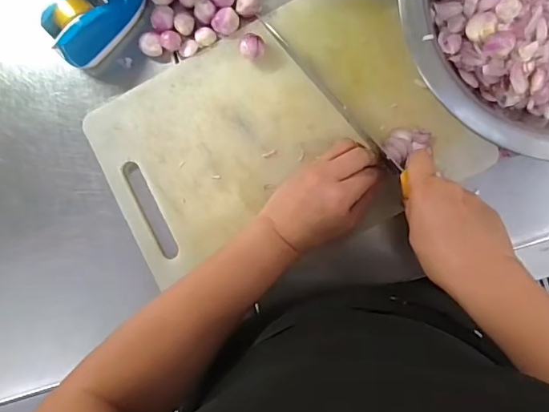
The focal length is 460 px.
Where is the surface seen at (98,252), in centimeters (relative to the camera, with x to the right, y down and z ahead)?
(-20.8, 5.4, 55.2)

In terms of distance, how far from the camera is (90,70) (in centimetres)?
53.6

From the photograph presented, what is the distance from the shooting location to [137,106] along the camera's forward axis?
52.2 cm

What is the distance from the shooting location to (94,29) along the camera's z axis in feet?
1.639

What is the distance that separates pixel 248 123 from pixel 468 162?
240mm

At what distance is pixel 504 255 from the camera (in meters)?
0.369

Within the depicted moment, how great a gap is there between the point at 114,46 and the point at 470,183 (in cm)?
42.8

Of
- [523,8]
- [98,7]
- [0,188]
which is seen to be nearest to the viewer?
[523,8]

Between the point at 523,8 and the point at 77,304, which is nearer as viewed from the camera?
the point at 523,8

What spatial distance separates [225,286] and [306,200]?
0.357 feet

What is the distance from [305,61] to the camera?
501mm

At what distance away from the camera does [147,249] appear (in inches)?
20.51

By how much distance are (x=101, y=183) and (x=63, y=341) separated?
7.75 inches

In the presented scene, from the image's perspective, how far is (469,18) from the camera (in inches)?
17.05

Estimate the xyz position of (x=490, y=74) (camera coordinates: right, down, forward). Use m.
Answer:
(0.210, -0.129, 0.445)

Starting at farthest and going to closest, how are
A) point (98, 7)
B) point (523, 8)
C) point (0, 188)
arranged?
point (0, 188), point (98, 7), point (523, 8)

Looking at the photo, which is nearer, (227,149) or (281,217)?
(281,217)

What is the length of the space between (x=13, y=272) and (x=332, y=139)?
0.405 m

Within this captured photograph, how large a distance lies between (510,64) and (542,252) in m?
1.090

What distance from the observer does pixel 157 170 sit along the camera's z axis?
0.517 metres

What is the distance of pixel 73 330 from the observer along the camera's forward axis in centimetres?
56.9

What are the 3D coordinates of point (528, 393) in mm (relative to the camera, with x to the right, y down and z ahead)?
(129, 95, 240)

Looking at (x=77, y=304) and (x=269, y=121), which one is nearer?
(x=269, y=121)
